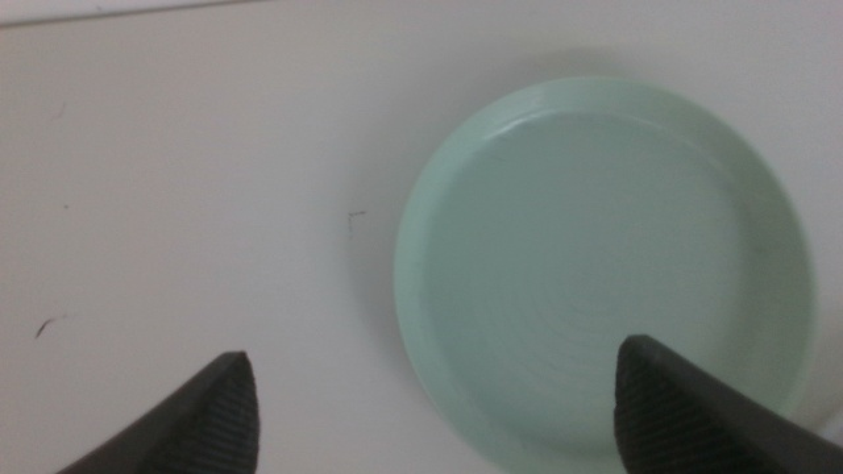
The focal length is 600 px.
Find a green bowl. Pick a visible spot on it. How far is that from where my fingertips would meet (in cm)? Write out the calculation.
Where the fingertips would meet: at (441, 392), depth: about 11.9 cm
Green bowl: at (599, 265), depth: about 29.5 cm
Ahead = object depth - fingertip depth = 29.5 - 11.9 = 17.6 cm
Right of the fingertips: about 8.4 cm
Down from the fingertips: about -1.7 cm
Distance = sqrt(ahead^2 + right^2 + down^2) = sqrt(17.6^2 + 8.4^2 + (-1.7)^2) = 19.6 cm
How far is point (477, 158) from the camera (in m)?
0.308
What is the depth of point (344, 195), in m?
0.297
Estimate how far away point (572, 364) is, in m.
0.283
